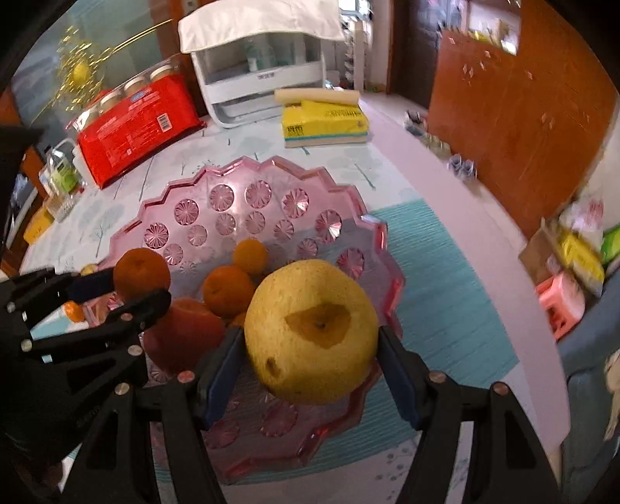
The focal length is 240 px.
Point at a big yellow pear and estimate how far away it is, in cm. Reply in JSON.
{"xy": [310, 326], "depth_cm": 9.8}
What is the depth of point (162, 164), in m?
0.38
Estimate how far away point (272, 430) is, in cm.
11.8
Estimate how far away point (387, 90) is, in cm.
233.8
